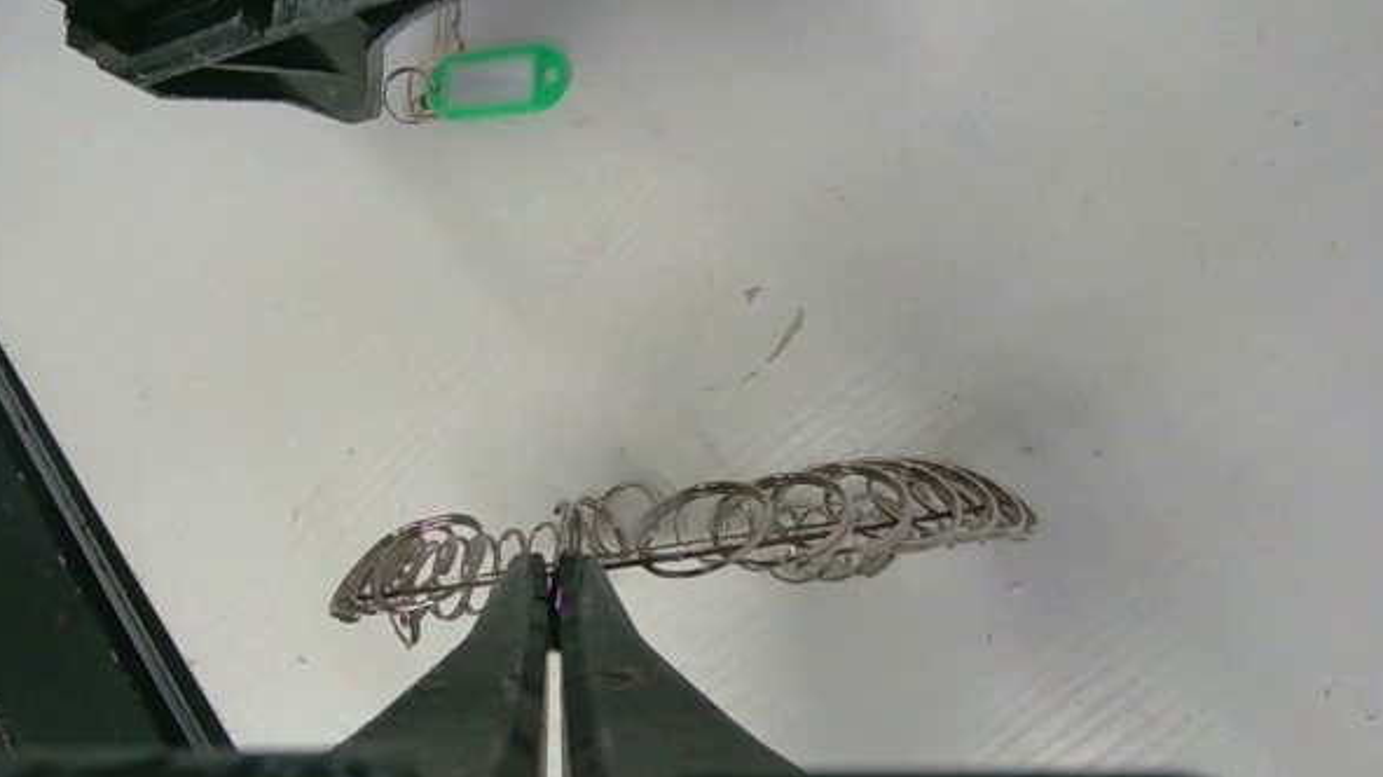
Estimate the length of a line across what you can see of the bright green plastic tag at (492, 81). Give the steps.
True size ≈ 4.8 cm
Endpoints: (427, 88), (569, 74)
Size in the image = √((569 - 427)² + (88 - 74)²) = 143 px
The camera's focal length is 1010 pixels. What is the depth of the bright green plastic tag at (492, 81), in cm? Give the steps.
Distance = focal length × true size / size in the image = 1010 × 4.8 / 143 = 33.9 cm
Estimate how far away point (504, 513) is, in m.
0.317
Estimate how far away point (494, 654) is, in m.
0.103
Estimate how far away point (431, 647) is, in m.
0.324
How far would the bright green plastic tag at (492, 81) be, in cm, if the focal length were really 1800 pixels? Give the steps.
Distance = focal length × true size / size in the image = 1800 × 4.8 / 143 = 60.4 cm
